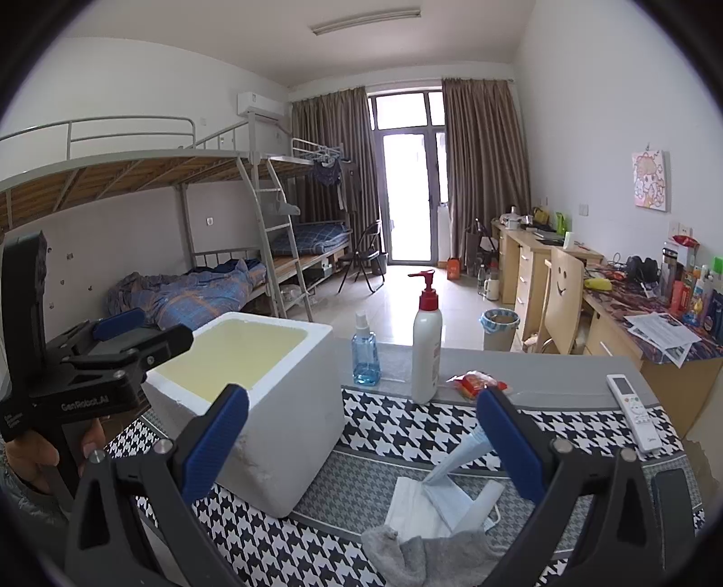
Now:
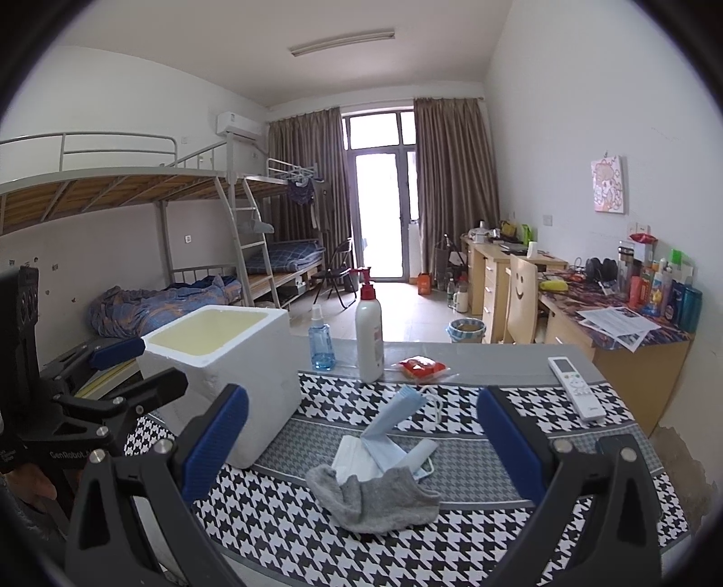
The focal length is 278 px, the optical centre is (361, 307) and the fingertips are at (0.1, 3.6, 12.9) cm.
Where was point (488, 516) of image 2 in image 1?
[552, 566]
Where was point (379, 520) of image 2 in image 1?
[443, 582]
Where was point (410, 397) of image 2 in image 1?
[485, 442]
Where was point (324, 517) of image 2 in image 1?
[379, 579]
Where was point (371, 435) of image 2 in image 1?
[434, 481]
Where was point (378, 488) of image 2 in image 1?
[445, 551]
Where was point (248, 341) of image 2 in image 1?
[290, 374]
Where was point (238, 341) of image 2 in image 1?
[279, 375]
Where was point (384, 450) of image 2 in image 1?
[448, 497]
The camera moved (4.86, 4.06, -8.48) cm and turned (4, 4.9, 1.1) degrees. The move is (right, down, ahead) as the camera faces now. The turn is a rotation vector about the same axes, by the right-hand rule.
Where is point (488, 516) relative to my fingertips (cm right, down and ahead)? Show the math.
In image 1: (552, 566)
Lens distortion: too large to triangulate
Depth ≈ 20.7 cm
Right of the camera ≈ 13.4 cm
Down from the camera ≈ 22.0 cm
Offset = (right, down, depth) − fingertips = (13.4, 22.0, 20.7) − (0.1, 3.6, 12.9) = (13.3, 18.4, 7.8) cm
Between the fingers? no
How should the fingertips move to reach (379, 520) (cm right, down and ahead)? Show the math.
In image 1: (443, 582)
Lens distortion: too large to triangulate
Depth ≈ 21.5 cm
Right of the camera ≈ 1.7 cm
Down from the camera ≈ 21.1 cm
Offset = (right, down, depth) − fingertips = (1.7, 21.1, 21.5) − (0.1, 3.6, 12.9) = (1.6, 17.5, 8.6) cm
Between the fingers? no
